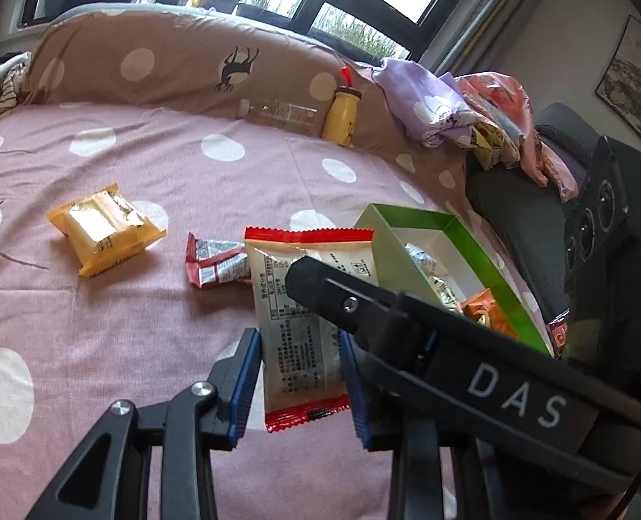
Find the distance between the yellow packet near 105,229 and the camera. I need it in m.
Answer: I'd estimate 0.168 metres.
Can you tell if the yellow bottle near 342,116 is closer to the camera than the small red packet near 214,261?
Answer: No.
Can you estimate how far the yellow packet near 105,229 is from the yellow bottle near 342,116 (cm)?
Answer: Around 52.5 centimetres.
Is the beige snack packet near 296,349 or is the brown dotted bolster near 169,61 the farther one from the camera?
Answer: The brown dotted bolster, by depth.
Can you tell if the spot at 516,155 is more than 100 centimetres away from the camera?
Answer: No.
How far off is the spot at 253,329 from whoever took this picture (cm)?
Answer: It's roughly 11.3 centimetres from the lens.
